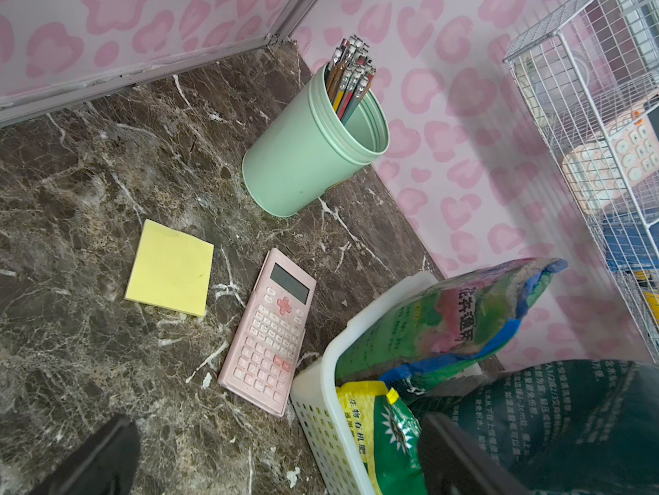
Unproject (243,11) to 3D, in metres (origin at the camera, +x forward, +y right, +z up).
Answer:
(0.489, -0.136, 0.344)

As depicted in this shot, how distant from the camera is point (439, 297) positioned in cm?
31.9

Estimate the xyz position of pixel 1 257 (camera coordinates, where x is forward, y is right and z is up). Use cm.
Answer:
(21.0, -25.1, -0.7)

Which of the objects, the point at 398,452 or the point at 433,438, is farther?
the point at 398,452

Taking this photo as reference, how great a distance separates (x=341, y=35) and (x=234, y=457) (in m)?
0.628

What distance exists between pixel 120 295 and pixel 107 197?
0.091m

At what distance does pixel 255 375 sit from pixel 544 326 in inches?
26.13

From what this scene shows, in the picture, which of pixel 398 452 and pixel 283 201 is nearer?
pixel 398 452

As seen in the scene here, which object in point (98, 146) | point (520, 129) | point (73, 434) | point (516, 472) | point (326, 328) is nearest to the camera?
point (73, 434)

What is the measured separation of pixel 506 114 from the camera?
578 millimetres

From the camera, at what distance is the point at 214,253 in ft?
1.136

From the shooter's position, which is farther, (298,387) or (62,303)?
(298,387)

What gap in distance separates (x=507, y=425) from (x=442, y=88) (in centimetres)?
49.1

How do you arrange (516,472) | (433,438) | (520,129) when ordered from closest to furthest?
1. (433,438)
2. (516,472)
3. (520,129)

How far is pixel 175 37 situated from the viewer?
0.408 m

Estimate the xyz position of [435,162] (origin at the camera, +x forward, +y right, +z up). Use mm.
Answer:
(649, 194, 150)

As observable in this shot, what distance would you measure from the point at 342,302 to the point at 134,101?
35.6 centimetres

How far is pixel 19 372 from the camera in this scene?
20.1cm

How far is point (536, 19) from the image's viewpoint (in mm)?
512

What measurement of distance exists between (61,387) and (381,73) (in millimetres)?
624

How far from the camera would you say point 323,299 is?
448 mm

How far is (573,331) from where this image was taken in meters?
0.730

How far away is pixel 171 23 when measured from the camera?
0.384m
